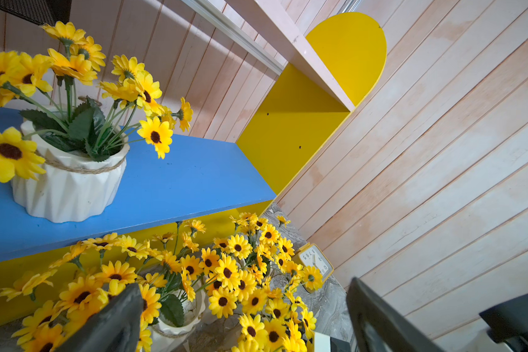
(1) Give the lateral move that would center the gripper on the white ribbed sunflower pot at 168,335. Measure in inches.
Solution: left 3.8
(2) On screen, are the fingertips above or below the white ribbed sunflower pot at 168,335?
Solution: above
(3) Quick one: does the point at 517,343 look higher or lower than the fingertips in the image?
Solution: lower
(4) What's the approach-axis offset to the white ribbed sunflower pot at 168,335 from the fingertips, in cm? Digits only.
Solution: 8.2
